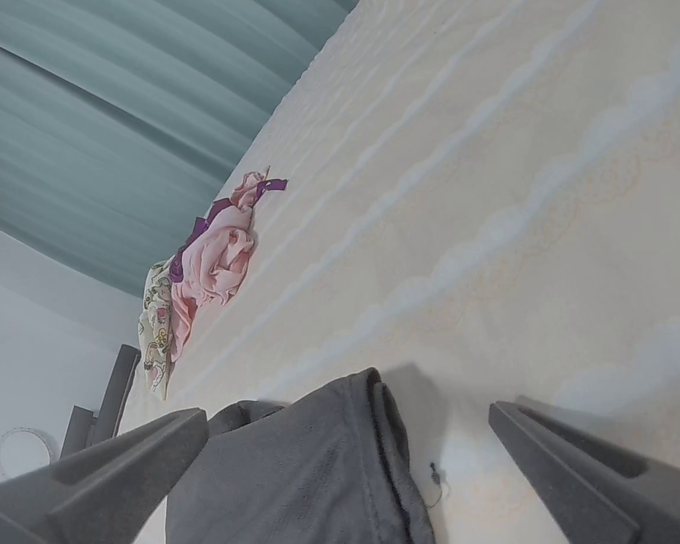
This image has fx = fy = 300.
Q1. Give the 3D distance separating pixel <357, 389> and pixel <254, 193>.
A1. 0.503 m

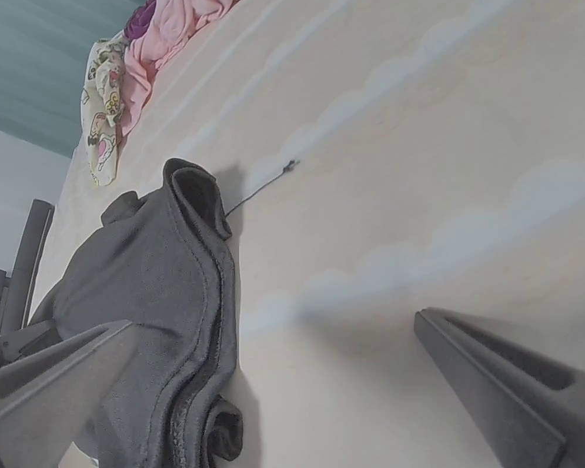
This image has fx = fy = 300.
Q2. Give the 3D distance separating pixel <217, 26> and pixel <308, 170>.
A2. 0.269 m

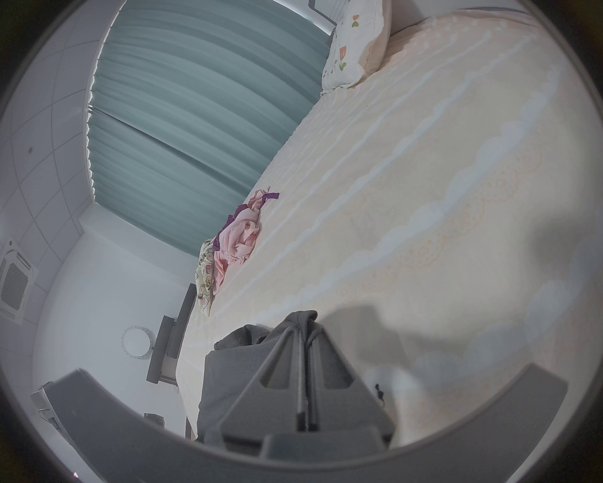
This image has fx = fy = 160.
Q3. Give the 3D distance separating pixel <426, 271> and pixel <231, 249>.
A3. 0.380 m

